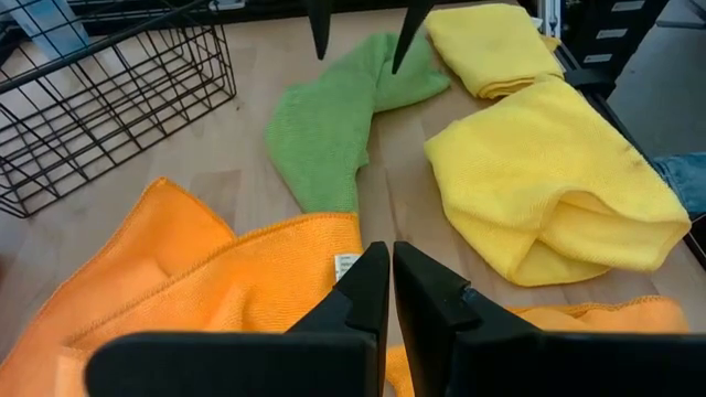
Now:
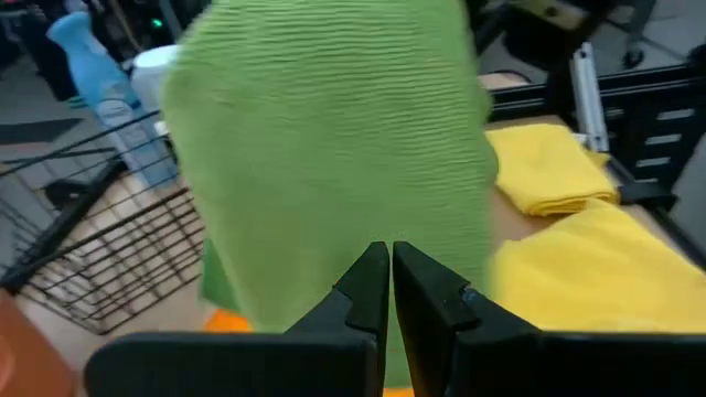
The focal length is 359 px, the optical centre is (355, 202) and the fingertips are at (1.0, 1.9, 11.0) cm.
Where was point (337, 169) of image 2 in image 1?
out of view
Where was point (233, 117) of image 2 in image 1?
out of view
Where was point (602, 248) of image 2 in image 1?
[543, 120]
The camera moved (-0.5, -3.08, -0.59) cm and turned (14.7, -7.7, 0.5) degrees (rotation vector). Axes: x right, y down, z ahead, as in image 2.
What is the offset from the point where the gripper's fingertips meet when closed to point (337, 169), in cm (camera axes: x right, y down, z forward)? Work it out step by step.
In image 1: out of view, so can't triangulate
Estimated depth ≈ 12.4 cm
Right of the camera = (x - centre x) * depth / focal length = (337 - 355) * 12.4 / 359 = -0.6 cm
Down from the camera = (y - centre y) * depth / focal length = (169 - 202) * 12.4 / 359 = -1.1 cm
Offset = (right, down, depth) - fingertips = (-0.6, -1.1, 12.4) - (1.0, 1.9, 11.0) = (-1.6, -3.0, 1.4) cm
If I closed now, would that point be between the fingertips? no
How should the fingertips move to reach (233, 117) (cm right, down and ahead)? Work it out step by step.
In image 1: out of view, so can't triangulate
Estimated depth ≈ 11.7 cm
Right of the camera = (x - centre x) * depth / focal length = (233 - 355) * 11.7 / 359 = -4.0 cm
Down from the camera = (y - centre y) * depth / focal length = (117 - 202) * 11.7 / 359 = -2.8 cm
Offset = (right, down, depth) - fingertips = (-4.0, -2.8, 11.7) - (1.0, 1.9, 11.0) = (-5.0, -4.7, 0.7) cm
If I closed now, would that point be between the fingertips? no
